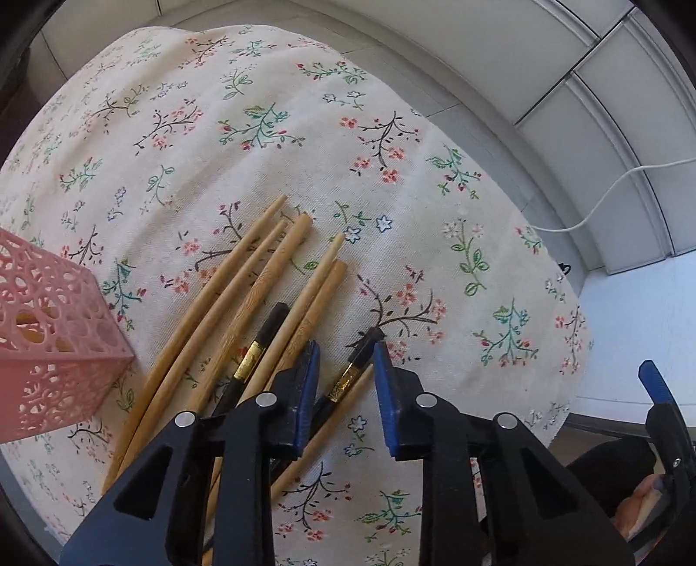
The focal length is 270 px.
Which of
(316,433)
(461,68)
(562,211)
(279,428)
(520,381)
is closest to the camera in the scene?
(279,428)

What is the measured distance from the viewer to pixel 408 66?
0.53 m

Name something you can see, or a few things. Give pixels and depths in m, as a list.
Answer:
- floral cloth [270,144]: 0.136 m

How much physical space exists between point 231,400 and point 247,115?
0.16 meters

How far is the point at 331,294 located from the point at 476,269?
3.39 inches

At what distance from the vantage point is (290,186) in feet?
0.44

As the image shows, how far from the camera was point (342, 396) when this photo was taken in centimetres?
12.1

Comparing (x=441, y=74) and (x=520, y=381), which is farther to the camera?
(x=441, y=74)

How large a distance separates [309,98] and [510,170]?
0.57 metres

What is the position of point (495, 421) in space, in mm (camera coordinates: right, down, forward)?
(45, 42, 65)

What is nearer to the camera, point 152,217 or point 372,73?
point 152,217

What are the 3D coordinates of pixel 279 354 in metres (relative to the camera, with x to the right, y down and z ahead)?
(-0.031, 0.031, 0.116)

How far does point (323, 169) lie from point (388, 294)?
0.08 metres

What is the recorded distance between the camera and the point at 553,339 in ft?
0.48

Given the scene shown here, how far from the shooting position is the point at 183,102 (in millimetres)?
134

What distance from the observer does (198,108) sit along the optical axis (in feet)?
0.44

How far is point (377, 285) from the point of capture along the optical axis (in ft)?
0.44

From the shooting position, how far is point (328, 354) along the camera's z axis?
4.86 inches
